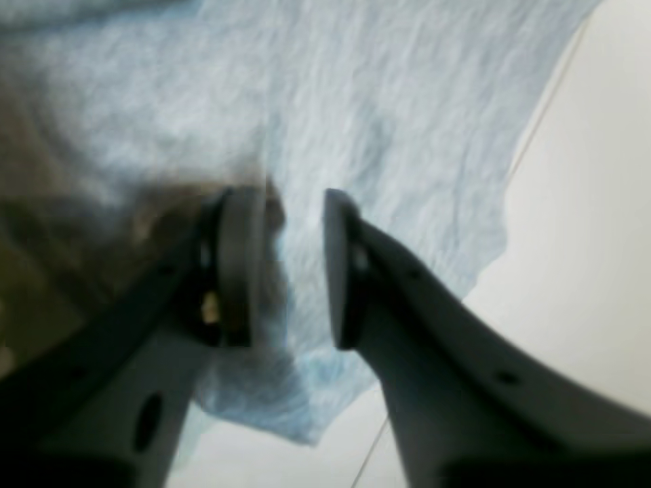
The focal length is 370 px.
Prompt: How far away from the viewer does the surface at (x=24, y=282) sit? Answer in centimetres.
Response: around 11.7 cm

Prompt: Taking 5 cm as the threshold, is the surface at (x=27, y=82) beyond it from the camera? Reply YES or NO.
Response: YES

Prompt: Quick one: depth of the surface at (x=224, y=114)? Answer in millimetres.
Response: around 129 mm

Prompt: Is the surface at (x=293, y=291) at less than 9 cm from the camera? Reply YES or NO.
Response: NO

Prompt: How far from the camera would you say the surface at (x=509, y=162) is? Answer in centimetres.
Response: around 18.6 cm

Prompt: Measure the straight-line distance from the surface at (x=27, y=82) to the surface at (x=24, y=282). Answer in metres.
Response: around 0.065 m

